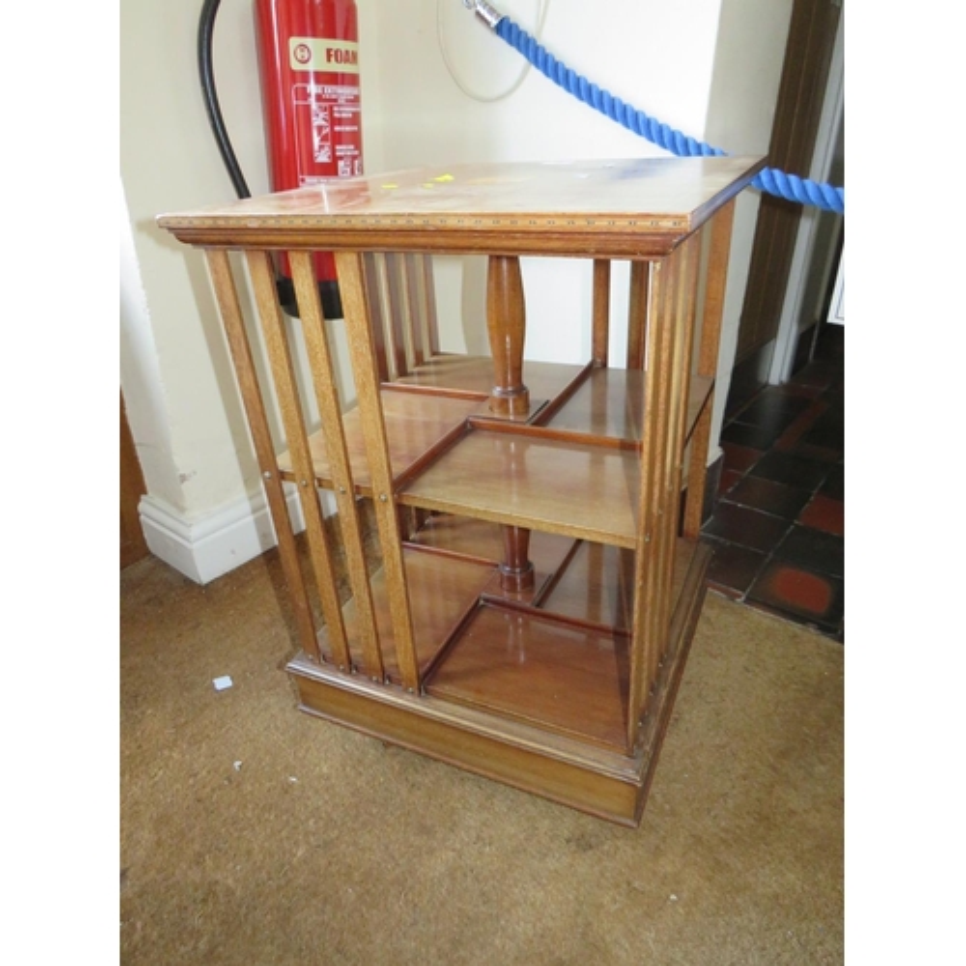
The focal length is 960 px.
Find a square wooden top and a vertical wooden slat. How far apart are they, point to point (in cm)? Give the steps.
Square wooden top: at (483, 209), depth ≈ 95.7 cm
Vertical wooden slat: at (652, 485), depth ≈ 102.8 cm
Gap across the image ≈ 33.0 cm
Depth gap = 102.8 − 95.7 = 7.1 cm
Straight-line distance = √(gap across the image² + depth gap²) = √(33.0² + 7.1²) = 33.8 cm
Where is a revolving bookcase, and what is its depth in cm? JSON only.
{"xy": [489, 460], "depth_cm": 122.9}
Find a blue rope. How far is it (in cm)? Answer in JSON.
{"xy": [659, 130], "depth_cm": 139.7}
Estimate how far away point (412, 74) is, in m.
1.68
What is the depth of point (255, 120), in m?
1.55
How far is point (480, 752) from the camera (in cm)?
125.9
